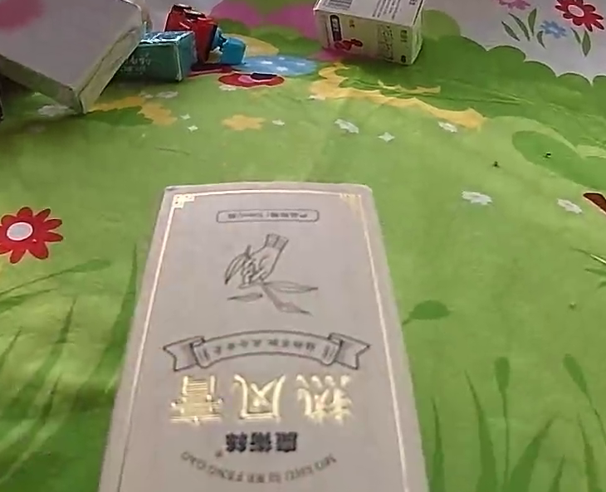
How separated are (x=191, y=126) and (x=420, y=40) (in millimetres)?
185

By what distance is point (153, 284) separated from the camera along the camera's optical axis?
0.098m

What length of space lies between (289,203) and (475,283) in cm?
9.2

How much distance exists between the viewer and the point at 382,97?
293 millimetres

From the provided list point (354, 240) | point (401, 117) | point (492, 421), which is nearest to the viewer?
point (354, 240)

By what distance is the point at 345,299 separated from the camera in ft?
0.320

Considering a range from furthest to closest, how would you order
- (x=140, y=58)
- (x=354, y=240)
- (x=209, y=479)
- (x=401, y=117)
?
1. (x=140, y=58)
2. (x=401, y=117)
3. (x=354, y=240)
4. (x=209, y=479)

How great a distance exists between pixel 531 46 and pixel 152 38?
0.277 metres

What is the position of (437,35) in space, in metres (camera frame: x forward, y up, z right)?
(0.360, 0.164, 0.104)

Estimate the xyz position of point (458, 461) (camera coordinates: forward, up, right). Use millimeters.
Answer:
(124, -56, 43)

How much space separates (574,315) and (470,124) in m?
0.145

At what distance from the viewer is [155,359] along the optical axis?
8.7cm

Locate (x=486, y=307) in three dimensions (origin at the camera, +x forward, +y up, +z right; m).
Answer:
(0.168, -0.020, 0.063)

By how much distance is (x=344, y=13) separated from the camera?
1.048ft

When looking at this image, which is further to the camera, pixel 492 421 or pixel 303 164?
pixel 303 164

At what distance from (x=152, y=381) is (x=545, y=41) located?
39.7cm

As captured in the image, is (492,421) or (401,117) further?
(401,117)

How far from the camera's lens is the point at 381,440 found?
3.06 inches

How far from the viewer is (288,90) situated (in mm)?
299

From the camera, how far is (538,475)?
0.396 feet

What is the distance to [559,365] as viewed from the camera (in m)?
0.151

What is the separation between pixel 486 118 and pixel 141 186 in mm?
199

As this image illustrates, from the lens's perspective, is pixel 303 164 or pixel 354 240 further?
pixel 303 164
